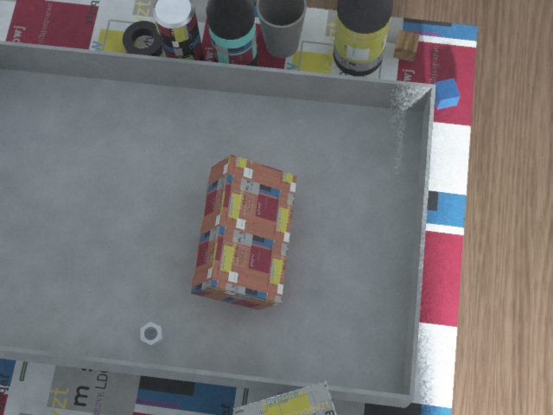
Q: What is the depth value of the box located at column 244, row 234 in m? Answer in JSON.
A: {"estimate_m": 1.043}
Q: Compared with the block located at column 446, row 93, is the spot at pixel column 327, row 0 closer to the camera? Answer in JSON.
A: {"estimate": false}
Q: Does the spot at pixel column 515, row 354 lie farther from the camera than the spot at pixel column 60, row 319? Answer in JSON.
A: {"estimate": true}
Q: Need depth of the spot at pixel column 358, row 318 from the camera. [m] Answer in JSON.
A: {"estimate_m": 1.089}
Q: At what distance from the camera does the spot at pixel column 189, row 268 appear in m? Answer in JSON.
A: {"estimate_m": 1.114}
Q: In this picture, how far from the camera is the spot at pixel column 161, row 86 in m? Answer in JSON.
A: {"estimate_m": 1.201}
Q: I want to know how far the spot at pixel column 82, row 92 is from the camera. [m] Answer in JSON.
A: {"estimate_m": 1.201}
